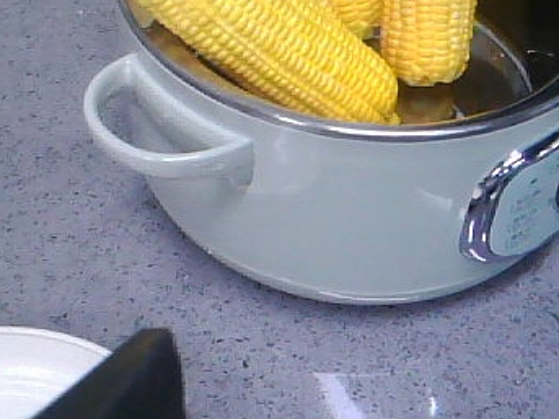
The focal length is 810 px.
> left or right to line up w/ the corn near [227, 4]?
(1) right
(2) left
2
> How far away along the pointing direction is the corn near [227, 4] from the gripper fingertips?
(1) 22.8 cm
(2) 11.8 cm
1
